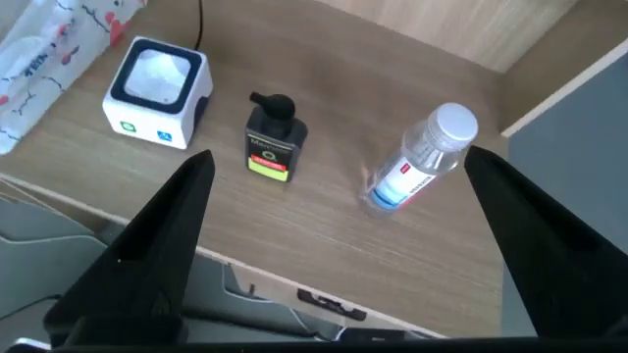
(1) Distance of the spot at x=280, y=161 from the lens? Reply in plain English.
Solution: Seen from the camera, the spot at x=280, y=161 lies at a depth of 14.7 in.
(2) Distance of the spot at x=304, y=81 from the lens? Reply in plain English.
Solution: Seen from the camera, the spot at x=304, y=81 lies at a depth of 18.5 in.
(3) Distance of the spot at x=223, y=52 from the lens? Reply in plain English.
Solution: Seen from the camera, the spot at x=223, y=52 lies at a depth of 18.4 in.
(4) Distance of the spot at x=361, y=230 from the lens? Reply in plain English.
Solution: Seen from the camera, the spot at x=361, y=230 lies at a depth of 16.2 in.
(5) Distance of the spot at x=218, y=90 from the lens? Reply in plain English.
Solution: Seen from the camera, the spot at x=218, y=90 lies at a depth of 17.6 in.
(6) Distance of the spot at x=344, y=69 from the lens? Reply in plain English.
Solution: Seen from the camera, the spot at x=344, y=69 lies at a depth of 19.3 in.
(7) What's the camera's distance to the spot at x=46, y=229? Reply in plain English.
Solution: From the viewpoint of this photo, the spot at x=46, y=229 is 35.4 in away.
